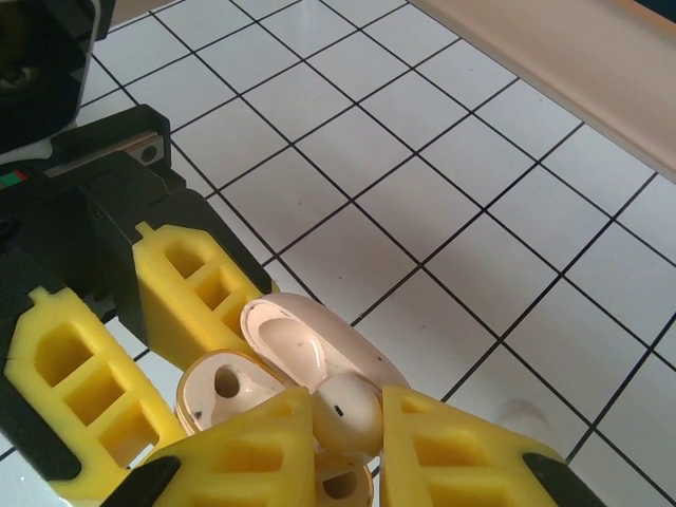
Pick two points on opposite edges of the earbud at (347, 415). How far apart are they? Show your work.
Physical size ≈ 1.5 cm
Edge pixels: (347, 374), (347, 453)
Apparent size = 453 - 374 = 79 px
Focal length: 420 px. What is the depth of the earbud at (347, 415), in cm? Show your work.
Distance from the camera = focal length × physical size / apparent size = 420 × 1.5 / 79 = 8.0 cm
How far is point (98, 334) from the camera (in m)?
0.094
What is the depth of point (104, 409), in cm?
9.4
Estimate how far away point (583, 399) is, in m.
0.358
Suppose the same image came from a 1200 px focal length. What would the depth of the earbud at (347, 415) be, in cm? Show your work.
Distance from the camera = focal length × physical size / apparent size = 1200 × 1.5 / 79 = 22.8 cm
